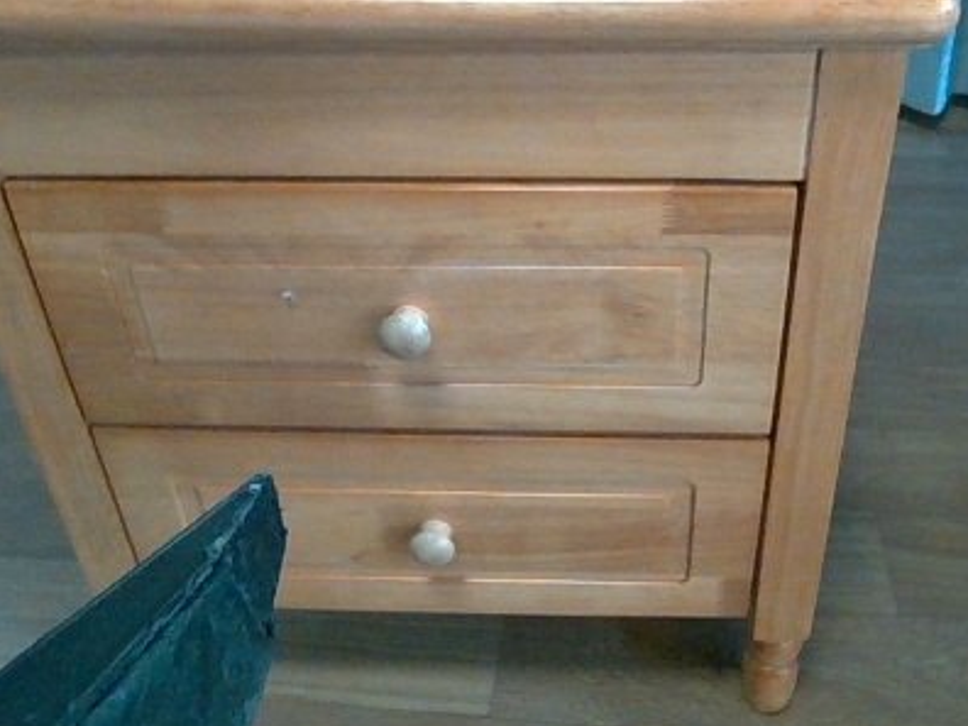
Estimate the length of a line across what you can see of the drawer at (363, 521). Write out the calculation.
True size ≈ 36.3 cm
Opposite edges: (126, 517), (757, 529)
Apparent size = √((757 − 126)² + (529 − 517)²) = 631 px
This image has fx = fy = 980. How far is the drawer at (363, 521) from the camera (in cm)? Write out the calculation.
Depth = focal length × true size ÷ apparent size = 980 × 36.3 ÷ 631 = 56.4 cm
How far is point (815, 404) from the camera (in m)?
0.499
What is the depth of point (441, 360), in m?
0.491
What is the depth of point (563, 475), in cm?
53.1
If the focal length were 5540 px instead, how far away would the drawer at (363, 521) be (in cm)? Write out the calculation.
Depth = focal length × true size ÷ apparent size = 5540 × 36.3 ÷ 631 = 318.7 cm
